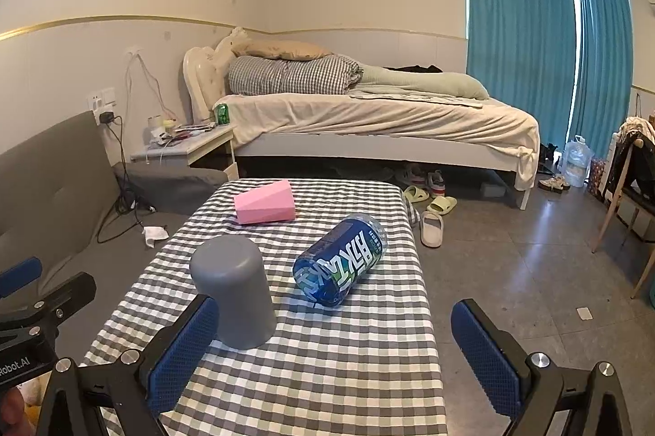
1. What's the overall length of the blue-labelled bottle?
about 4.8 inches
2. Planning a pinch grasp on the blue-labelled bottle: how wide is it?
about 2.4 inches
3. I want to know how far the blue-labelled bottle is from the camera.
about 11.3 inches
